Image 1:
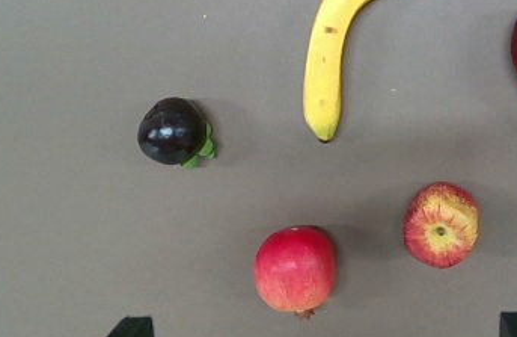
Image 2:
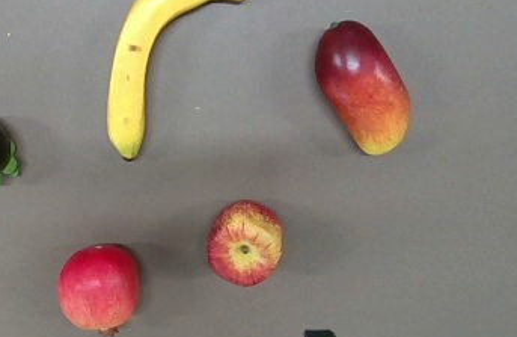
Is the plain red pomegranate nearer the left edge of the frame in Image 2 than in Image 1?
Yes.
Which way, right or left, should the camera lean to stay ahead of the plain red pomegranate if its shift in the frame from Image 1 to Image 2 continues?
Left.
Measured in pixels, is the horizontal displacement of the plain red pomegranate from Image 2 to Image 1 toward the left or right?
Right.
